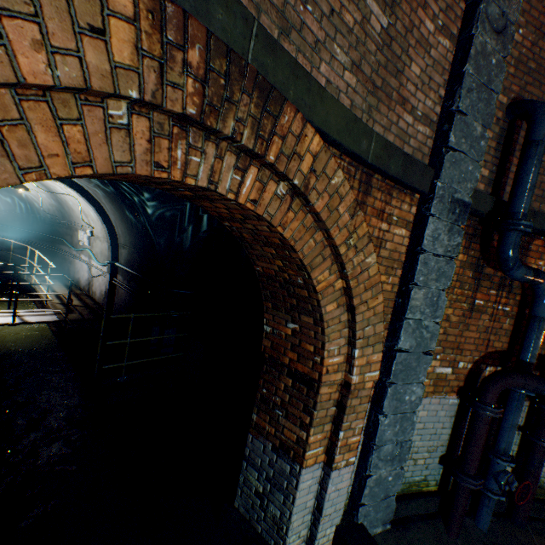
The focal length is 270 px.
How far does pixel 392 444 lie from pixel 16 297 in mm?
8461

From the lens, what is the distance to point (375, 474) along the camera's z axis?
3270 millimetres

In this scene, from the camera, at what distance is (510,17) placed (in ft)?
9.89

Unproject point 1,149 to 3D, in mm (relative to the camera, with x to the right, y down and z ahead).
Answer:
(-927, -421, 932)

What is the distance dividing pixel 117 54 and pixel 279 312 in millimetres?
2532

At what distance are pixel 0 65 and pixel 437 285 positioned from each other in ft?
12.2

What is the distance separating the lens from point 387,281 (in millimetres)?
3098

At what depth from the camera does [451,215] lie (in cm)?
312

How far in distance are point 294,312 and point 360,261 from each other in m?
0.88

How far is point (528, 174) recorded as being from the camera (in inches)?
124

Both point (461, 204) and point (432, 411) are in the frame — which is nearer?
point (461, 204)

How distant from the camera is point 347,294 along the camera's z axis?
269cm

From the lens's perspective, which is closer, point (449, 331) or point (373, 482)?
point (373, 482)

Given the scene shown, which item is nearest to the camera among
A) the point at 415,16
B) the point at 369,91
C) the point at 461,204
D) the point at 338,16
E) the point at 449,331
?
the point at 338,16

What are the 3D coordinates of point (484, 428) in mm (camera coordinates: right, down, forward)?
(2770, 2045, 3566)

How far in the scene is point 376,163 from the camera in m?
2.52

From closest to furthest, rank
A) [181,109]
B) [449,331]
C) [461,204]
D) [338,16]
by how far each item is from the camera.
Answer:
[181,109] → [338,16] → [461,204] → [449,331]

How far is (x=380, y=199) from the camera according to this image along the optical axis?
2.80 meters

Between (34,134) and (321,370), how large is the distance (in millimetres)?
2765

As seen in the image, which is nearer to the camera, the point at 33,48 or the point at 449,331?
the point at 33,48

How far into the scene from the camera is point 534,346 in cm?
368

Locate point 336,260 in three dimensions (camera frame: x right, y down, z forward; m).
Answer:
(0.60, -0.11, 2.54)

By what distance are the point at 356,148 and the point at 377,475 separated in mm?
3675
